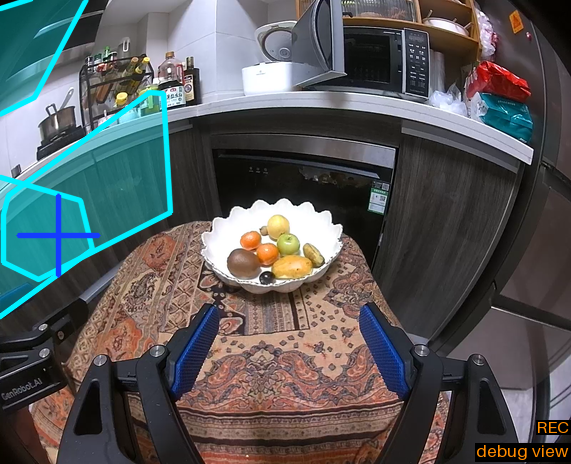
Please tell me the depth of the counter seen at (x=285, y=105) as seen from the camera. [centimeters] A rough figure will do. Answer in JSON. {"result_cm": 46}
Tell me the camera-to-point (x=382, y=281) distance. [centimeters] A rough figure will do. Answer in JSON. {"result_cm": 65}
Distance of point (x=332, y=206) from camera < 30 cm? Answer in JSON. {"result": false}
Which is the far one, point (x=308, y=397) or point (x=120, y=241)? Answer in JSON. {"result": "point (x=120, y=241)"}
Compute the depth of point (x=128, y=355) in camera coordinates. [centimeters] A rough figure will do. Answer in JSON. {"result_cm": 27}
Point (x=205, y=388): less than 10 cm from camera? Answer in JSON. {"result": false}
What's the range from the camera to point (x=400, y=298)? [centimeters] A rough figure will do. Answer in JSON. {"result_cm": 65}
